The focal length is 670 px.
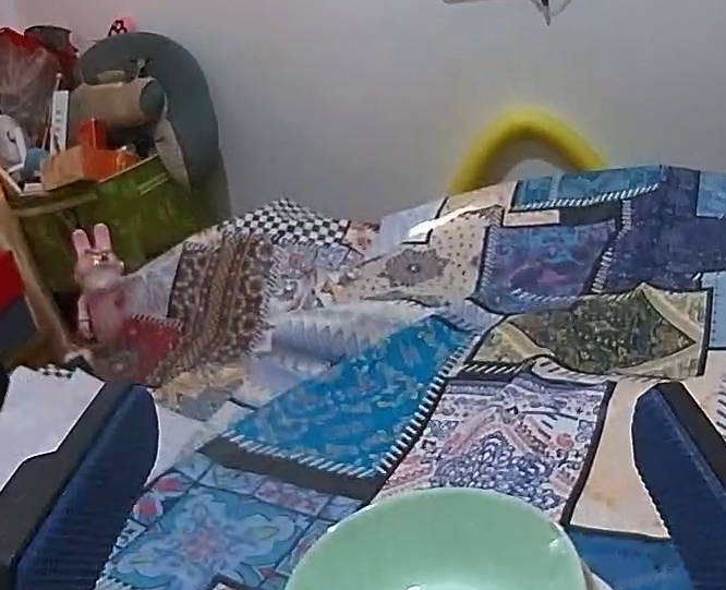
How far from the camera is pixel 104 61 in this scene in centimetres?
188.9

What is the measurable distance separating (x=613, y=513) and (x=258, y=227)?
0.934 metres

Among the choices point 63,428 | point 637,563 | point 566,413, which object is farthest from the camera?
point 63,428

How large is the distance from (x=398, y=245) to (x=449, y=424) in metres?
0.520

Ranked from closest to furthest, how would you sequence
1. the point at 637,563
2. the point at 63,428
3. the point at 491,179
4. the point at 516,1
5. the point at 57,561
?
the point at 57,561 → the point at 637,563 → the point at 63,428 → the point at 516,1 → the point at 491,179

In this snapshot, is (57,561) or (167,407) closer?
(57,561)

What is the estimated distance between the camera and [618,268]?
31.45 inches

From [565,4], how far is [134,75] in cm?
123.0

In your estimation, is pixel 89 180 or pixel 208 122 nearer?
pixel 89 180

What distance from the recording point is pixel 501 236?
3.235 ft

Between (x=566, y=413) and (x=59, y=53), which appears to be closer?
(x=566, y=413)

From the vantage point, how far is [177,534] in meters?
0.521

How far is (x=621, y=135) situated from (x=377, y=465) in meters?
1.356

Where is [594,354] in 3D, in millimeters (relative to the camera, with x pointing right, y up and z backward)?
(230, -63, -645)

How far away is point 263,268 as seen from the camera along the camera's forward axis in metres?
1.203

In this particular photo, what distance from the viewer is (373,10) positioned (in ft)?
5.515

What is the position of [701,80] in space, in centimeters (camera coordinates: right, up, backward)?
(85.2, 52.4, -147.9)

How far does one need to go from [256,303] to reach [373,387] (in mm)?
539

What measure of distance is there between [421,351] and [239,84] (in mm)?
1431

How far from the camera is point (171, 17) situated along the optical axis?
74.03 inches

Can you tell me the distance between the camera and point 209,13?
1834 mm

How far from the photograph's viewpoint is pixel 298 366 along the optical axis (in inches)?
34.23

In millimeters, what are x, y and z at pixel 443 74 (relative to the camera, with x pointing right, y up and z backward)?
(210, 578, -1703)
